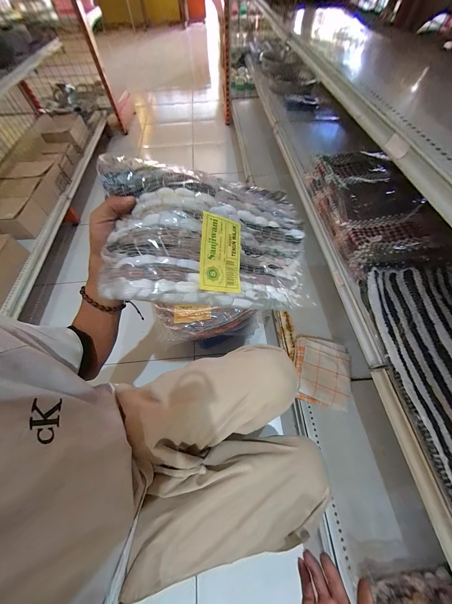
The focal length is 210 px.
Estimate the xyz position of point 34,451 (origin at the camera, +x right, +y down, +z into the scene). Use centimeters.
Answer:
(-20.0, 15.6, 21.4)

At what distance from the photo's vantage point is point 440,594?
0.354m

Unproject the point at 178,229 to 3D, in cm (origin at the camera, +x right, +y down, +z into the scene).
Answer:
(-5.7, -8.7, 24.9)

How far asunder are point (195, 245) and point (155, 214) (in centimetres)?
5.9

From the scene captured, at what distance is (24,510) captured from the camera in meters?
0.183

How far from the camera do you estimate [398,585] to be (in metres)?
0.364

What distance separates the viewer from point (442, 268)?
1.409ft

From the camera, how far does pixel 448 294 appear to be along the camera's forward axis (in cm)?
41.2

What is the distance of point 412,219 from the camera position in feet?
1.468

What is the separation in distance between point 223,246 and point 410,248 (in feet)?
1.300

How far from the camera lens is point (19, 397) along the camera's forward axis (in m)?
0.222

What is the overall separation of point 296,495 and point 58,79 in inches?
117.13

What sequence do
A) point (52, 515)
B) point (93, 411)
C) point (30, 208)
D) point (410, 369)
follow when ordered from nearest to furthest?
point (52, 515) → point (93, 411) → point (410, 369) → point (30, 208)

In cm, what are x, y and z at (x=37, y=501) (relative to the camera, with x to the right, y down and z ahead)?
(-17.9, 19.0, 19.5)

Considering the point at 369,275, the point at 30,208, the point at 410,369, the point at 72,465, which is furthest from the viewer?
the point at 30,208

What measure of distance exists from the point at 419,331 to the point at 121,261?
52.1 cm

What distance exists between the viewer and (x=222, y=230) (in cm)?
27.4

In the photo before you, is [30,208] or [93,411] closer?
[93,411]

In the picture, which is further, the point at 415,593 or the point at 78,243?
the point at 78,243

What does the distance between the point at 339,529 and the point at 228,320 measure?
493mm

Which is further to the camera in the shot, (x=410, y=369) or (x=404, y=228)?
(x=404, y=228)

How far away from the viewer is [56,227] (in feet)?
3.410

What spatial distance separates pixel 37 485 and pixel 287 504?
345 millimetres
